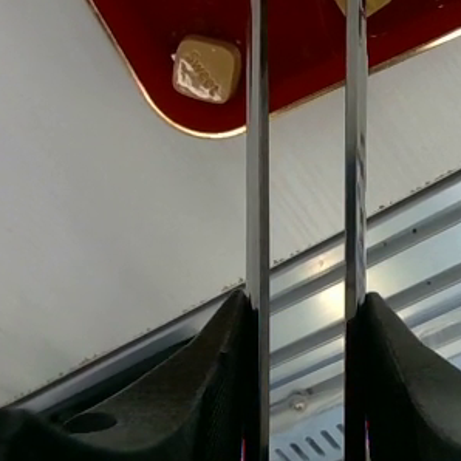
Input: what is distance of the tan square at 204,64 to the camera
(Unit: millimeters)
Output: 247 mm
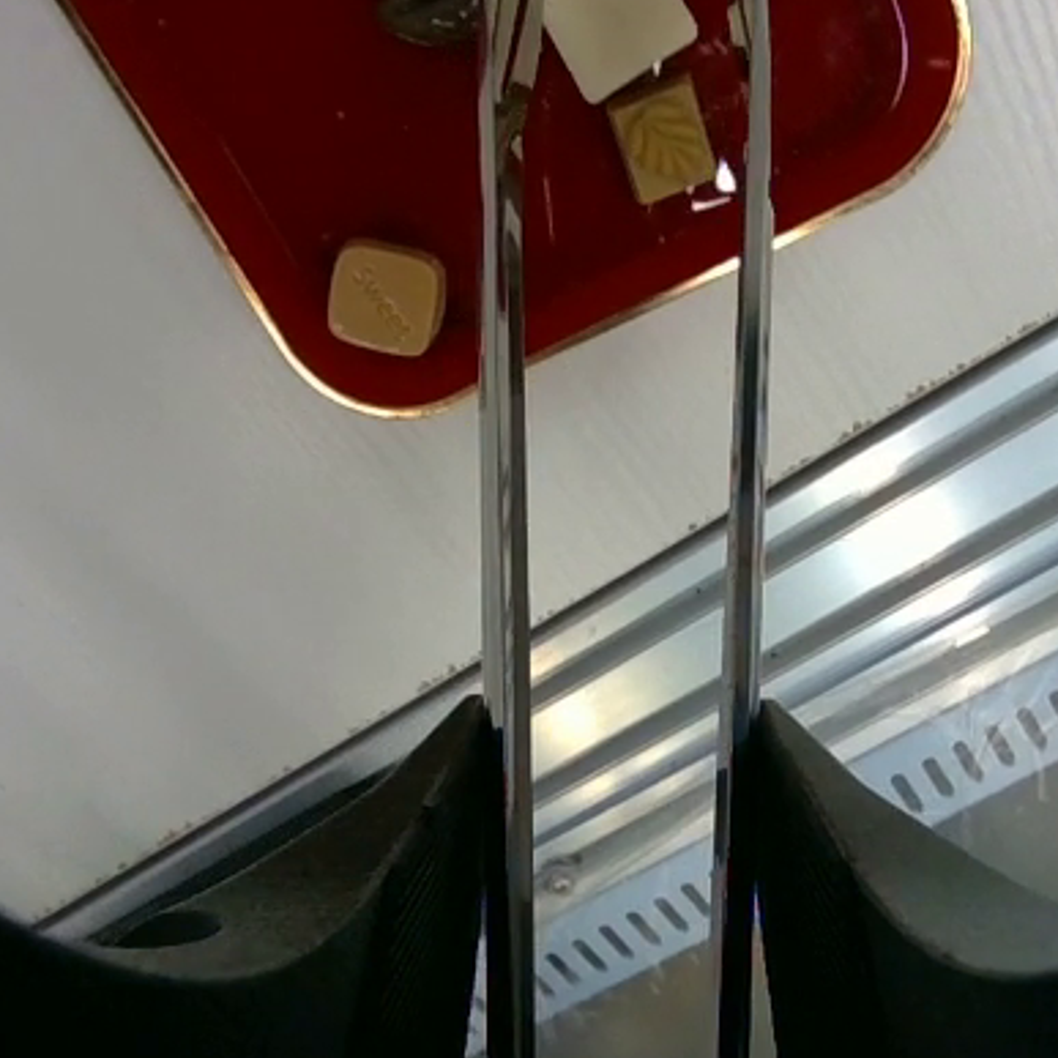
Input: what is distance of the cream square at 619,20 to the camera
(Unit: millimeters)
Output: 221 mm
